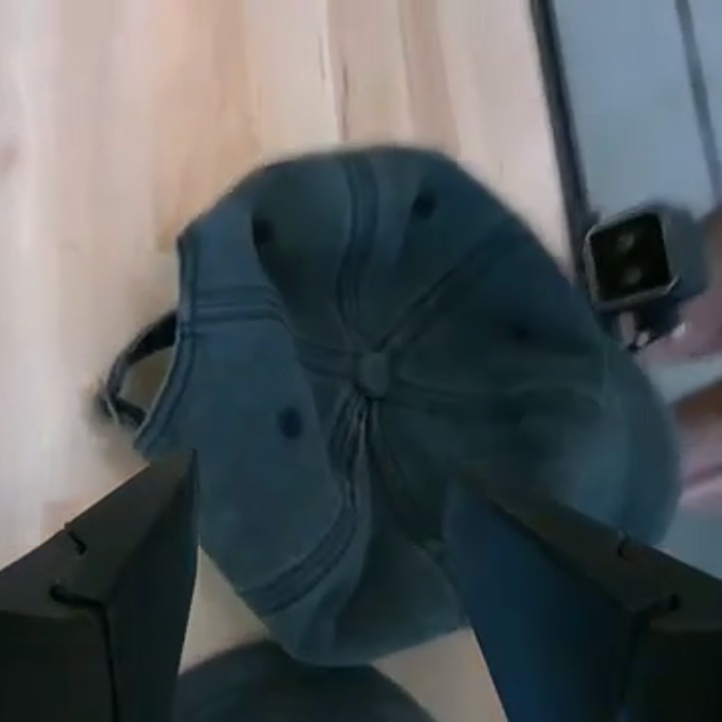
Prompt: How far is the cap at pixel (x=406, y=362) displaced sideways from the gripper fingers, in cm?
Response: right 4.4 centimetres

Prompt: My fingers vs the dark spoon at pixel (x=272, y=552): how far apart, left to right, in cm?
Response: I don't see any dark spoon in this image.

